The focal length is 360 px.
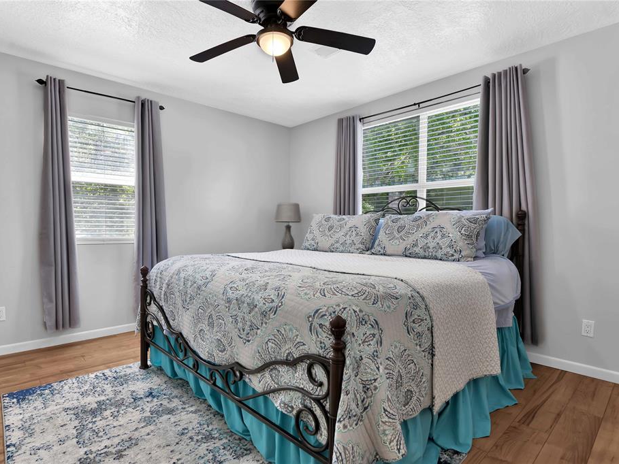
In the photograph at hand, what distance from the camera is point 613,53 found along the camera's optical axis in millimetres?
2548

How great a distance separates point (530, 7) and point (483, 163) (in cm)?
115

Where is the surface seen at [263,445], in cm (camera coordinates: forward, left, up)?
(161, 20, -95)

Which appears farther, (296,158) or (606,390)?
(296,158)

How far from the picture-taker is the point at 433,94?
3567 millimetres

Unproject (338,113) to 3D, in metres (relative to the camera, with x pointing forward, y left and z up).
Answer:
(4.51, -0.35, 1.47)

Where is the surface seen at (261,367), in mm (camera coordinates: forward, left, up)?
(1542, 206, -576)

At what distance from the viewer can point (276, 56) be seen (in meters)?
2.19

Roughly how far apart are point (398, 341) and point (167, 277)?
1.65 m

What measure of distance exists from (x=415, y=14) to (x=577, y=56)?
1.30 metres

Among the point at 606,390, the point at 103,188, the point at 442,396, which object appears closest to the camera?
the point at 442,396

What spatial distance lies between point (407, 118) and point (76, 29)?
2994mm

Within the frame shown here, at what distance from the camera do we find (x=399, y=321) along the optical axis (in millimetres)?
1439

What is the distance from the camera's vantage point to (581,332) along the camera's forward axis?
105 inches

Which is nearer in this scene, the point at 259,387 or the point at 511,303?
the point at 259,387

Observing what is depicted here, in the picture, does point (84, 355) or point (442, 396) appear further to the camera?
point (84, 355)

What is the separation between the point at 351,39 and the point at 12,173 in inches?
115

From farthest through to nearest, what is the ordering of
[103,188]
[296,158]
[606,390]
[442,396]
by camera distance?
[296,158] > [103,188] > [606,390] > [442,396]

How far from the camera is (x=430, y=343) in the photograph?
1576 mm

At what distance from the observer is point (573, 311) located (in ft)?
8.92

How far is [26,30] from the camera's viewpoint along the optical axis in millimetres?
2617

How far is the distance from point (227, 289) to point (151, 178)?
2.29 metres

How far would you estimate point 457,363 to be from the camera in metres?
1.74
